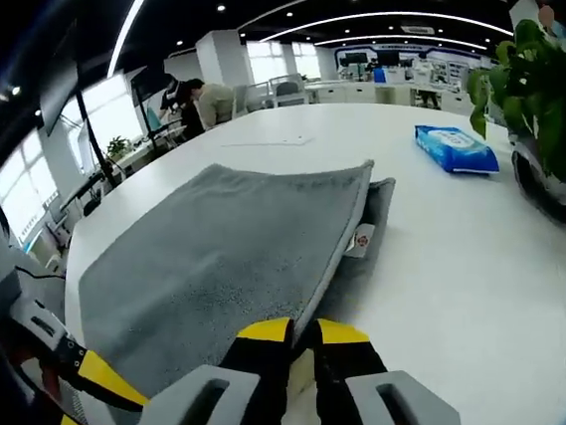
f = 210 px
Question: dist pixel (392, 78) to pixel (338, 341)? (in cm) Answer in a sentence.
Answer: Pixel (392, 78) and pixel (338, 341) sit about 304.8 cm from each other.

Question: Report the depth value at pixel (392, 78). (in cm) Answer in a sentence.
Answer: Looking through the camera, pixel (392, 78) is about 207.2 cm away.

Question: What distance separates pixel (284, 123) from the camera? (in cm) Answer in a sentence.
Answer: Along the camera's viewing axis, pixel (284, 123) is 65.2 cm out.

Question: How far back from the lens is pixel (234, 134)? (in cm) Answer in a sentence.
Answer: From where the picture was taken, pixel (234, 134) is about 69.2 cm away.

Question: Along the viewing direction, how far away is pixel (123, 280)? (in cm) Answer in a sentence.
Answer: The distance from the camera to pixel (123, 280) comes out to 19.3 cm.

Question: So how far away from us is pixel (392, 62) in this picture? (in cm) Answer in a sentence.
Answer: As far as I can tell, pixel (392, 62) is 355.8 cm from the camera.

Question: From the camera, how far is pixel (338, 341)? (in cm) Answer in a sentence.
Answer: From the lens, pixel (338, 341) is about 7.5 cm away.

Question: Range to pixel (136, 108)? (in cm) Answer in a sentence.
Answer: Pixel (136, 108) lies at roughly 307.3 cm from the camera.

